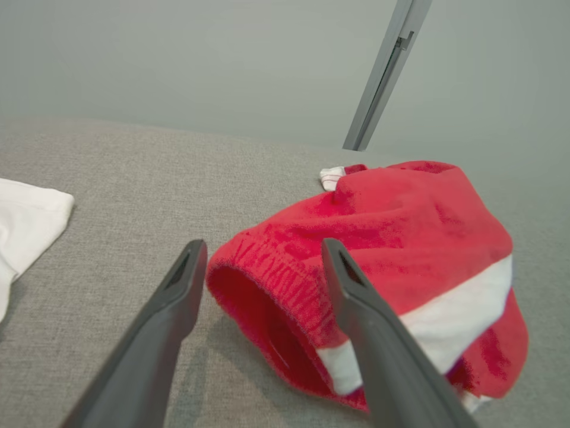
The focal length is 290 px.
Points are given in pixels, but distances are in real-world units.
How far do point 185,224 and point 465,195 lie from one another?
20.0cm

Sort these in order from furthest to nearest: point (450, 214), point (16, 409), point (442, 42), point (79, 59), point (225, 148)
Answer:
point (442, 42)
point (79, 59)
point (225, 148)
point (450, 214)
point (16, 409)

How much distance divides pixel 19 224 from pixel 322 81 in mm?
588

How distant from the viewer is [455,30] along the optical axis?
1.985ft

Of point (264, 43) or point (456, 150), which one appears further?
point (456, 150)

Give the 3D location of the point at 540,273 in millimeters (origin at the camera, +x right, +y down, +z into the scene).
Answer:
(227, 53, 259)

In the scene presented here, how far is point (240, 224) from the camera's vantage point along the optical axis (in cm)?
22.6

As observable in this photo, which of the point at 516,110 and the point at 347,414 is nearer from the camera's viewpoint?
the point at 347,414

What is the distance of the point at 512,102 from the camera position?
28.31 inches

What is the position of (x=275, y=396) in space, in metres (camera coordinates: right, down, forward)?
(-0.004, 0.088, 0.137)

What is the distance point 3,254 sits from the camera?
15.7 centimetres

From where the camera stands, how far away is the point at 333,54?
59.7 cm

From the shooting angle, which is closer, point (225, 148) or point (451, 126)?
point (225, 148)

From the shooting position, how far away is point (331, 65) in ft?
2.000

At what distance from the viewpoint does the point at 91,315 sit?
0.478 feet

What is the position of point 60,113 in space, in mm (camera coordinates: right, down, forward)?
(-458, -207, 573)

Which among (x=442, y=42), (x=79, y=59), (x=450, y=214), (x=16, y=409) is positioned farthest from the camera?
(x=442, y=42)

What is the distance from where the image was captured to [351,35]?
1.903 ft

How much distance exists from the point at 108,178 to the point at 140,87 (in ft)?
1.390

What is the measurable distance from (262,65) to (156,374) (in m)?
0.621

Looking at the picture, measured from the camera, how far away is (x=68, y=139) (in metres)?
0.287

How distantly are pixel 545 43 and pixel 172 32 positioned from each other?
0.779 m

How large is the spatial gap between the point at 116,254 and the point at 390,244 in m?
0.163
